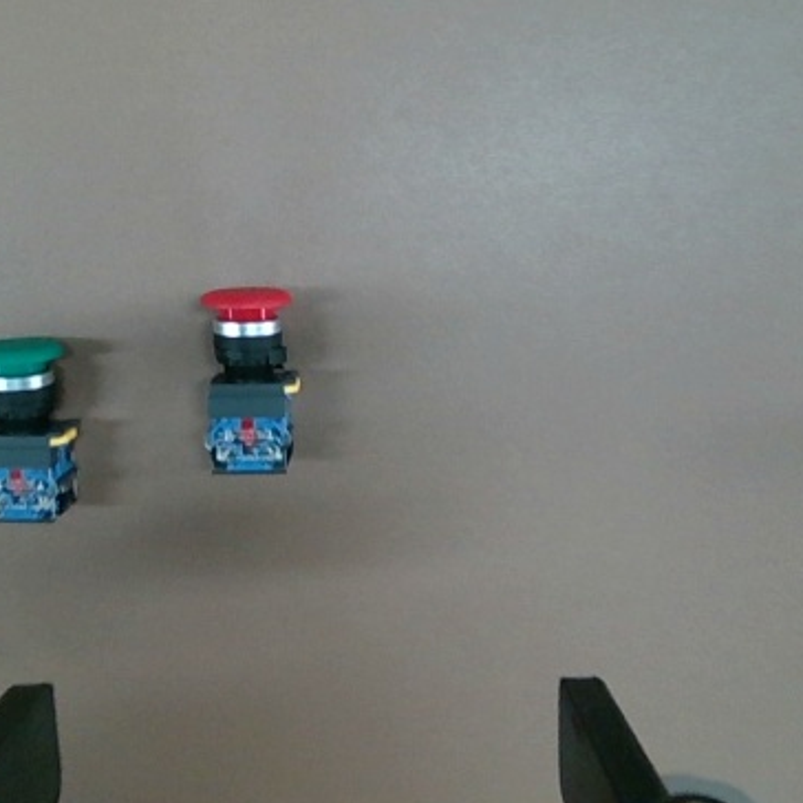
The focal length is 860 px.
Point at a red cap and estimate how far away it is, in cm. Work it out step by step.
Pixel: (239, 303)
Edges: (201, 304), (290, 304)
Apparent size = 290 - 201 = 89 px
Actual size ≈ 3.7 cm
Depth = focal length × actual size / apparent size = 860 × 3.7 / 89 = 35.8 cm
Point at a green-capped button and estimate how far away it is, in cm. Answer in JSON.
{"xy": [14, 358], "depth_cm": 35.7}
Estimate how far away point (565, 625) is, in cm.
40.3
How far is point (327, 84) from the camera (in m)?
0.366
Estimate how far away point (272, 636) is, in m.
0.409
